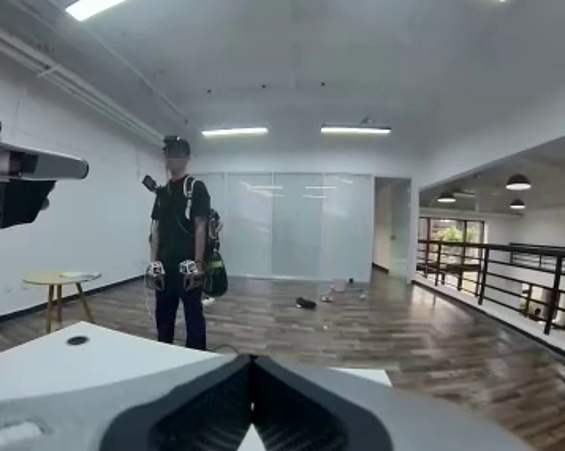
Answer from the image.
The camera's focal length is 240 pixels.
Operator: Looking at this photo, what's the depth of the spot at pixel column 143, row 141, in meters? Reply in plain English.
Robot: The distance between the lens and the spot at pixel column 143, row 141 is 3.733 meters.
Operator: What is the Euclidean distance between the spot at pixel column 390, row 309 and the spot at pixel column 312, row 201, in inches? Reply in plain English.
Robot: The real-world distance between the spot at pixel column 390, row 309 and the spot at pixel column 312, row 201 is approximately 97.2 inches.
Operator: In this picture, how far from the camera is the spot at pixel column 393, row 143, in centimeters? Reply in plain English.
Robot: In this image, the depth of the spot at pixel column 393, row 143 is roughly 462.3 centimeters.
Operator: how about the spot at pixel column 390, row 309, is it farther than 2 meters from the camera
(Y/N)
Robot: Y
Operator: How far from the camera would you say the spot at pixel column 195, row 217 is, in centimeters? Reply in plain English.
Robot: The spot at pixel column 195, row 217 has a depth from the camera of 134.3 centimeters.
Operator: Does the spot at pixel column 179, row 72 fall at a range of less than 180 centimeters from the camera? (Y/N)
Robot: N
